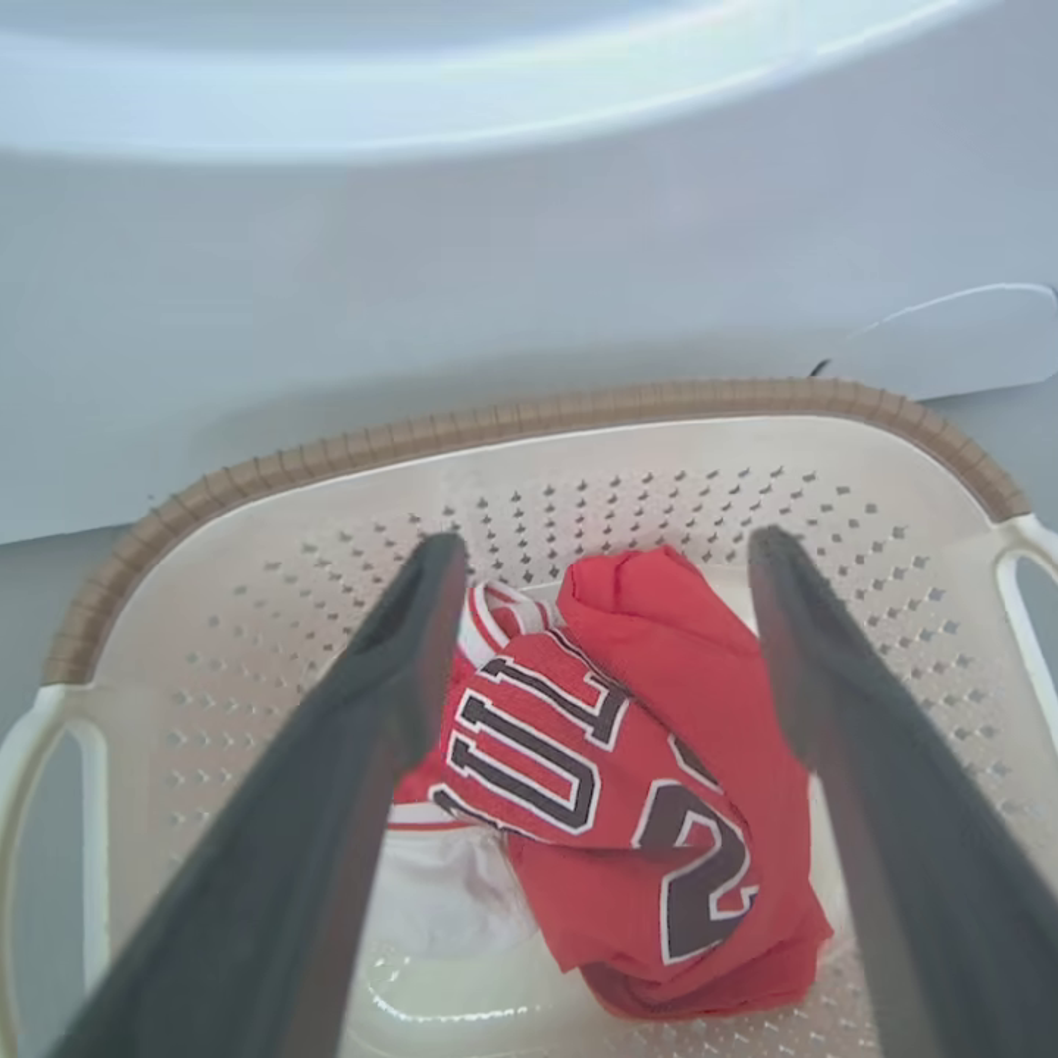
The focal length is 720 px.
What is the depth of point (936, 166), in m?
0.195
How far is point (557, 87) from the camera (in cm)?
16.7
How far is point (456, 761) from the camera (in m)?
0.273
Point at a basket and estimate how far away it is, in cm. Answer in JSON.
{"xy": [234, 589], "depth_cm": 25.7}
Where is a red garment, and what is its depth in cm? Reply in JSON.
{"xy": [659, 832], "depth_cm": 26.1}
